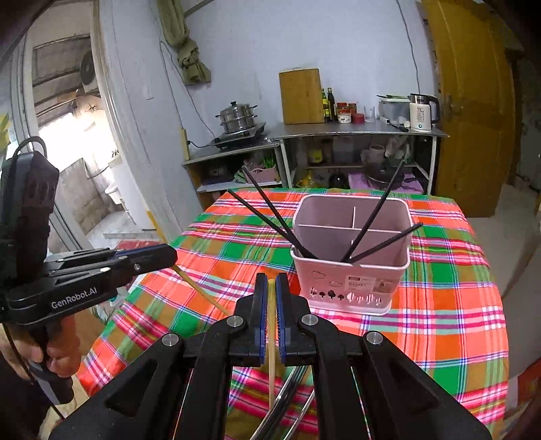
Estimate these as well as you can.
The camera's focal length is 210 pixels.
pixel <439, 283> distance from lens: 0.25 meters.
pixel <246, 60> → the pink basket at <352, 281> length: 1.75 meters.
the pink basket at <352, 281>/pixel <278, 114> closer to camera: The pink basket at <352, 281>.
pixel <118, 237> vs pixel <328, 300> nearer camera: Pixel <328, 300>.
